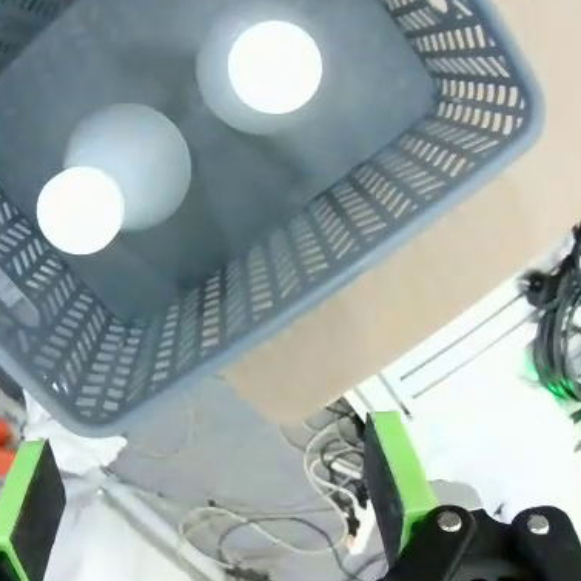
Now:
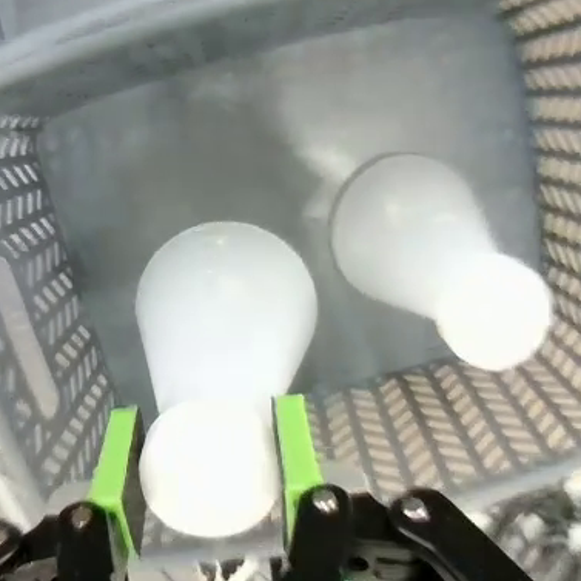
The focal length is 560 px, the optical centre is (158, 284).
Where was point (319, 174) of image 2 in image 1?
[175, 59]
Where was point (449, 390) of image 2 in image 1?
[369, 183]
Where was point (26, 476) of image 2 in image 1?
[20, 371]
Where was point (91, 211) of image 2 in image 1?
[22, 169]
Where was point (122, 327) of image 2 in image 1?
hidden
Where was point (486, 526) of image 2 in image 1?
[536, 329]
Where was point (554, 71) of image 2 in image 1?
out of view
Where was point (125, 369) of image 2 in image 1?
[103, 283]
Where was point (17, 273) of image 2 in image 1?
out of view
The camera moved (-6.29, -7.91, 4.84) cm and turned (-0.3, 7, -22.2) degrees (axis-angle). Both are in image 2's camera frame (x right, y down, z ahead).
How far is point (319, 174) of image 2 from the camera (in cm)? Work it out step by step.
Match in image 1: (175, 59)
Lens distortion: too large to triangulate
Estimated depth ~ 29.2 cm
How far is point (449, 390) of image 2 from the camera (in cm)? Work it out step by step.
Match in image 1: (369, 183)
Lens distortion: too large to triangulate
Estimated depth ~ 28.5 cm
